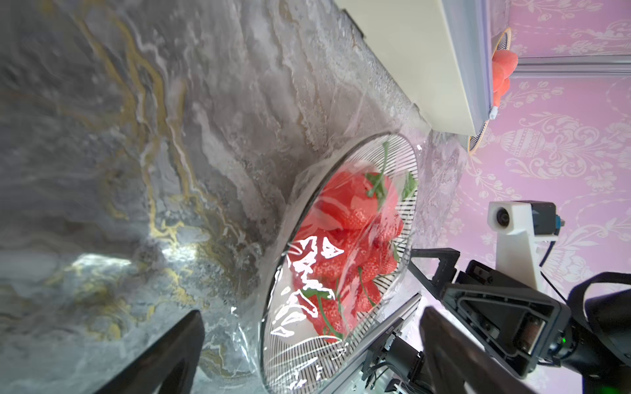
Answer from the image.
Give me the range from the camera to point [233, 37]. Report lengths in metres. 0.098
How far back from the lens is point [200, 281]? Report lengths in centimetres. 12.0
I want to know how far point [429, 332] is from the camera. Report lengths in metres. 0.088
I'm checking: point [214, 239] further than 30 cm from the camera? Nope
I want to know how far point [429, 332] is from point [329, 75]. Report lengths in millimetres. 144
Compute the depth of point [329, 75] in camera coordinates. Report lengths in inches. 5.8
